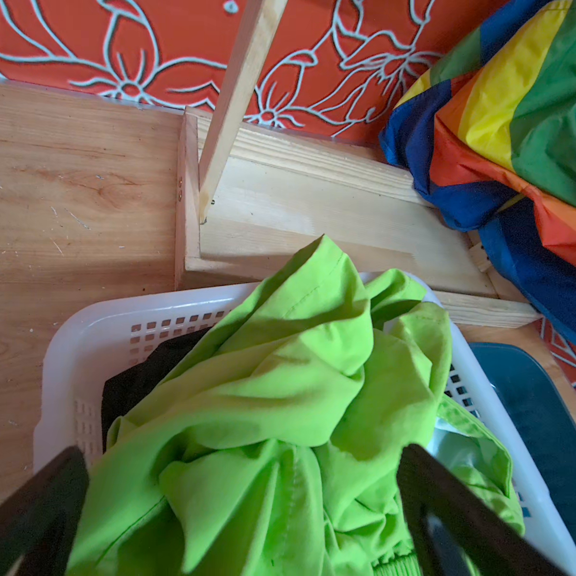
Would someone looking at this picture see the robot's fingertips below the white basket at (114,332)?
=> yes
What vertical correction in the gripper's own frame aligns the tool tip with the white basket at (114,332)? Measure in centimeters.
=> 3.8 cm down
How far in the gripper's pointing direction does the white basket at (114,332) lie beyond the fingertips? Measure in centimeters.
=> 11.3 cm
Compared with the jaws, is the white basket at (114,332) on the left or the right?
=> left
